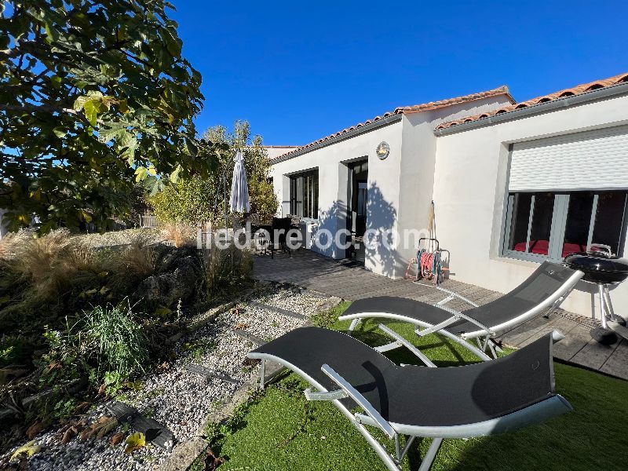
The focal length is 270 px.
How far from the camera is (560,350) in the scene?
11.1 feet

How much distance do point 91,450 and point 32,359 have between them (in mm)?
1741

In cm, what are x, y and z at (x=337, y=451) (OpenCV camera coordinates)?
(18, 161, 204)

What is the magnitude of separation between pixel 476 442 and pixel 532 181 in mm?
4870

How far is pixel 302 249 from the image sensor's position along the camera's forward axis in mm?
10867

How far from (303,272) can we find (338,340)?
452 centimetres

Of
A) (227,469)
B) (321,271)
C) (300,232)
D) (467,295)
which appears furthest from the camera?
(300,232)

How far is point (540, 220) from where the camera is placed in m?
5.24

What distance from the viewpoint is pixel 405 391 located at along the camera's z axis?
2.03m

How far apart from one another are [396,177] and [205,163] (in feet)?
16.2

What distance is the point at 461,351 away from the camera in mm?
3354

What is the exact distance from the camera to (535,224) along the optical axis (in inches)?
209

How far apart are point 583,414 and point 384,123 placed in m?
5.91

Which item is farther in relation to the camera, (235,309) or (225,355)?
(235,309)

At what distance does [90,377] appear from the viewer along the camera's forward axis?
277 centimetres

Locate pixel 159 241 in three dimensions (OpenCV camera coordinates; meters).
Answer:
(-4.47, 0.17, 7.94)

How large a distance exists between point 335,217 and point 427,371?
22.1 ft

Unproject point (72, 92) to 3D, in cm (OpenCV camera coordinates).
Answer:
(-236, -140, 268)

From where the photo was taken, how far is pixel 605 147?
4.21 meters

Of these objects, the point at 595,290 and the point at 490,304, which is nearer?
the point at 490,304

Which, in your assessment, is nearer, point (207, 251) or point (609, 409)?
point (609, 409)

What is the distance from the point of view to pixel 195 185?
9.68m

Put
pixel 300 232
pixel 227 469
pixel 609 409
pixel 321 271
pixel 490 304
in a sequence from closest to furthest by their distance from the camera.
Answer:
1. pixel 227 469
2. pixel 609 409
3. pixel 490 304
4. pixel 321 271
5. pixel 300 232
